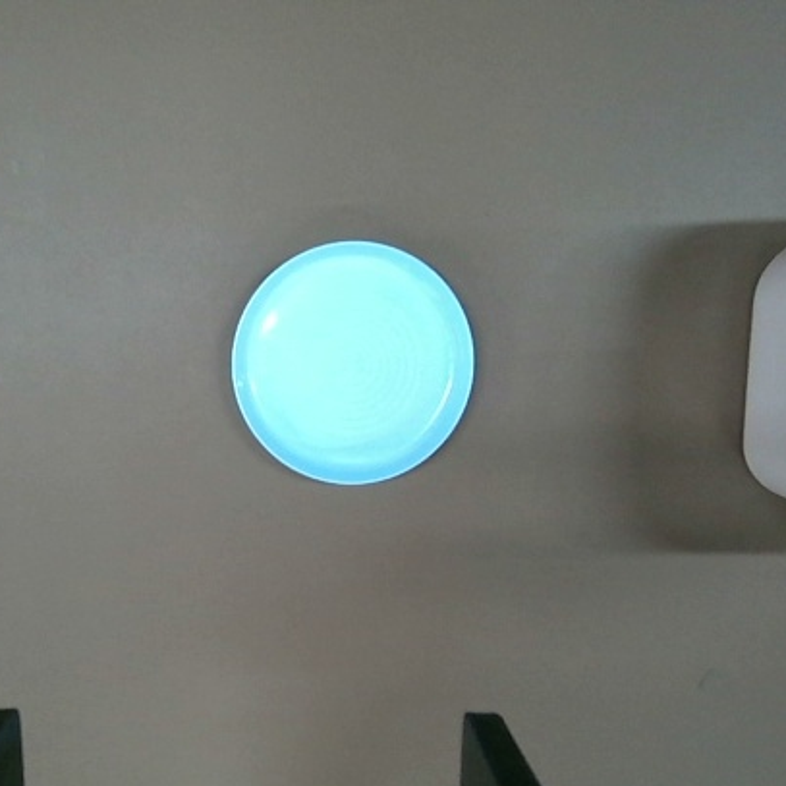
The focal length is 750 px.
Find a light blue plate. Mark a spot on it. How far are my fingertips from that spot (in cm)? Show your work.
Where the fingertips would meet: at (241, 754), depth ≈ 16.4 cm
Light blue plate: at (352, 358), depth ≈ 58.6 cm
Forward = object depth − fingertip depth = 58.6 − 16.4 = 42.2 cm
Right of the fingertips ≈ 6.1 cm
Down from the fingertips ≈ -15.1 cm
Straight-line distance = √(forward² + right² + down²) = √(42.2² + 6.1² + (-15.1)²) = 45.2 cm
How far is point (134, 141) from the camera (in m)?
0.575
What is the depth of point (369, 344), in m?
0.584
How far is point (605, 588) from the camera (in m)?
0.615
